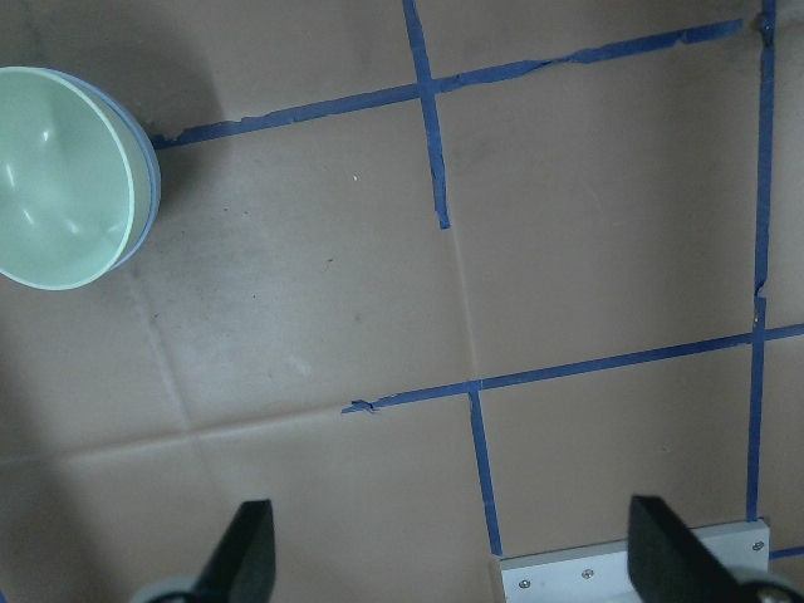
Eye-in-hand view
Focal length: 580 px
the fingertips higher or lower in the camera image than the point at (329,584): higher
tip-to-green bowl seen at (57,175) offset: 10.3 inches left, 4.9 inches up and 10.5 inches forward
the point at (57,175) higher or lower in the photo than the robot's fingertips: higher
